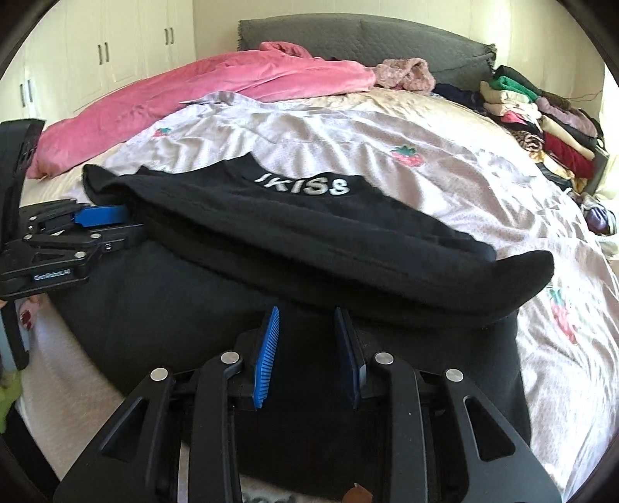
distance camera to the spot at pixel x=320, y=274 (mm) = 131
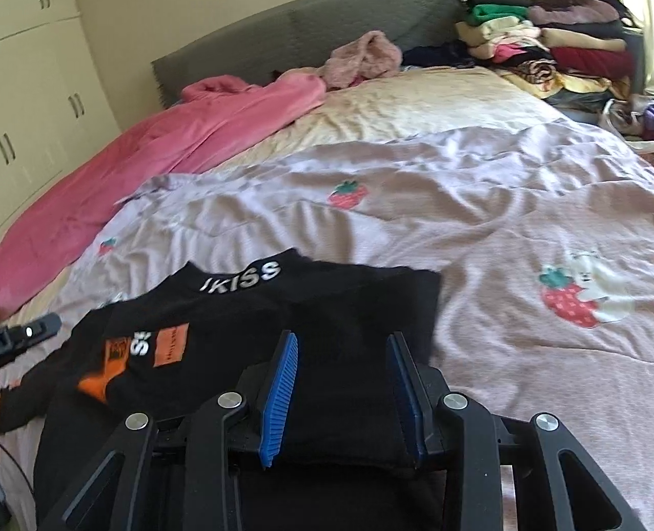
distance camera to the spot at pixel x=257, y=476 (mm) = 167
